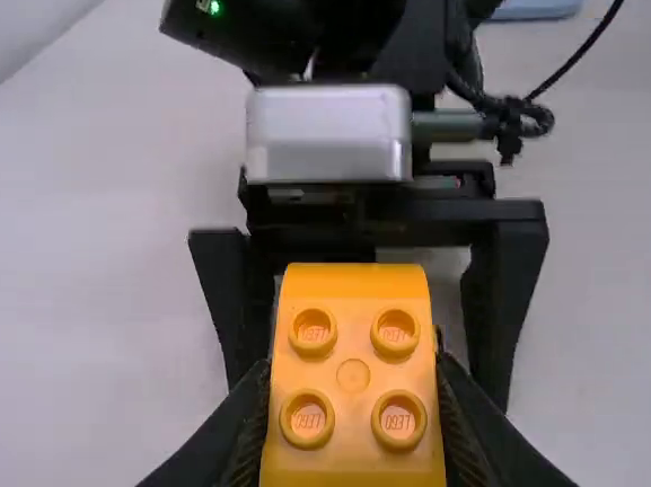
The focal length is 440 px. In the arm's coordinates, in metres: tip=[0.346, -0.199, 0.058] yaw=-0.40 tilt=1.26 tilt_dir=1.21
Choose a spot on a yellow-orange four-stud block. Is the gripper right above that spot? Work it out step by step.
Yellow-orange four-stud block: at (353, 442)
Going straight down, the gripper lands at: (353, 380)
Offset right in the picture ≈ 0.001 m
Offset up in the picture ≈ -0.016 m
Picture right, in the arm's axes = (cos(yaw), sin(yaw)) = (cos(-0.40), sin(-0.40)) = (0.921, -0.389)
Picture up, in the arm's axes = (-sin(yaw), cos(yaw)) = (0.389, 0.921)
Move = offset right × picture right + offset up × picture up = 0.001 × (0.921, -0.389) + (-0.016) × (0.389, 0.921) = (-0.005, -0.015) m
New position = tip + move = (0.346, -0.199) + (-0.005, -0.015) = (0.341, -0.214) m
Distance to move = √((-0.005)² + (-0.015)²) = 0.016 m
Lined up (within 0.02 m)? 0.016 < 0.02, so yes
